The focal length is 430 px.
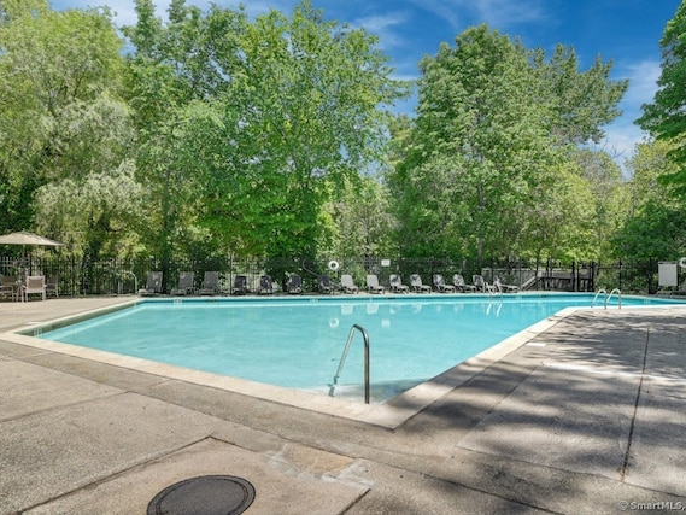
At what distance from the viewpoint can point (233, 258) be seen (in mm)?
21889

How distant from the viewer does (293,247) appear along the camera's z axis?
20.2 meters

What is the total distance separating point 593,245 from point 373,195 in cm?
1348

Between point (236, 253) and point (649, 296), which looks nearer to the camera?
point (649, 296)

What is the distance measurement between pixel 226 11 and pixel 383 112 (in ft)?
28.9

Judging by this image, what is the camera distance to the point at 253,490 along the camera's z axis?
2530 millimetres

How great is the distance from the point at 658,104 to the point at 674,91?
2.16ft

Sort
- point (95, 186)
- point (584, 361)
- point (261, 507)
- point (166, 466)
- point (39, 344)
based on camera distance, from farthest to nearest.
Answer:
point (95, 186) → point (39, 344) → point (584, 361) → point (166, 466) → point (261, 507)

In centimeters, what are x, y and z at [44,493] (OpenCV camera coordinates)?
(-172, 137, 254)

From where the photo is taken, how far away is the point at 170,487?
2.58 meters

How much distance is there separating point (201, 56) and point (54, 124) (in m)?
7.30

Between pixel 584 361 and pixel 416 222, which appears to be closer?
pixel 584 361

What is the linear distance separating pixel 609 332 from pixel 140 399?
26.8ft

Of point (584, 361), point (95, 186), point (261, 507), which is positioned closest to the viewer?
point (261, 507)

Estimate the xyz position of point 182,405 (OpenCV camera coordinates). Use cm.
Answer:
(-149, 138, 405)

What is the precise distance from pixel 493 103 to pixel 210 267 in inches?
664

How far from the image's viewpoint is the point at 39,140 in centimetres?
1811

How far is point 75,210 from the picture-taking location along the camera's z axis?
1727 cm

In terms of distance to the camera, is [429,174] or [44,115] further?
[429,174]

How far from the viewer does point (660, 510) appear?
2238mm

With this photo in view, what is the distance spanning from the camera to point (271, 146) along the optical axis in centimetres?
2000

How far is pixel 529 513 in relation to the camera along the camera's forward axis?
7.33 ft

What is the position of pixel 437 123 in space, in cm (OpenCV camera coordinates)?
(524, -743, 2353)
